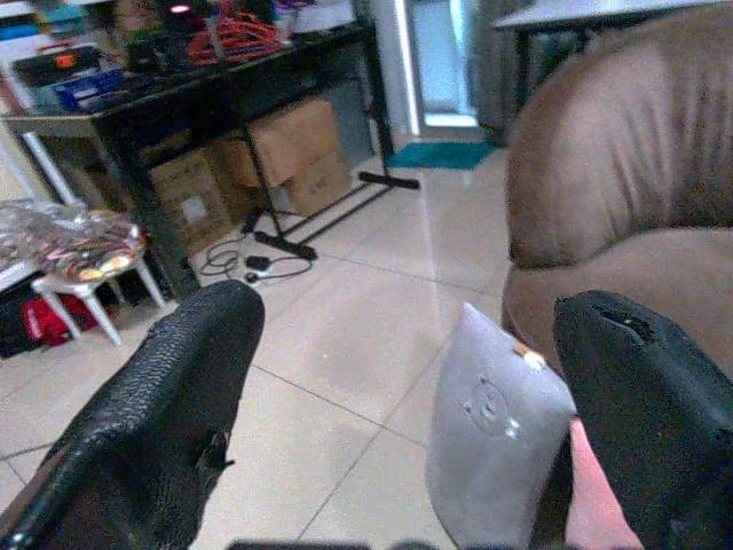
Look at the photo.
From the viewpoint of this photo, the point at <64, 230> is 1.35 metres away.
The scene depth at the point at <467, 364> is 0.75 metres.
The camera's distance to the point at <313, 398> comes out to 1.21 metres.
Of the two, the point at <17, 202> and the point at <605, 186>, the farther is the point at <17, 202>.
